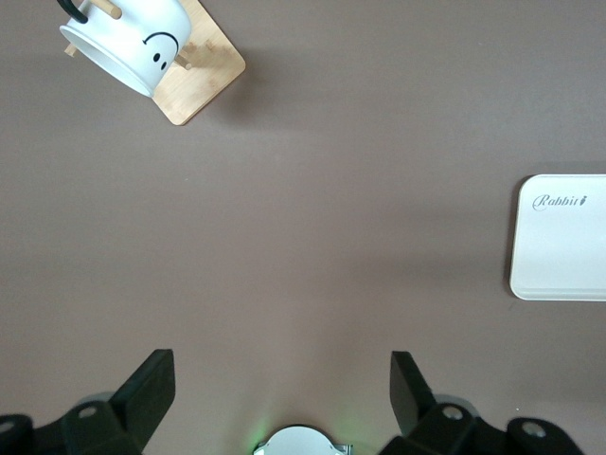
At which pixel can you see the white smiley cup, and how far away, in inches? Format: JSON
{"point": [127, 43], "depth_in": 13.2}

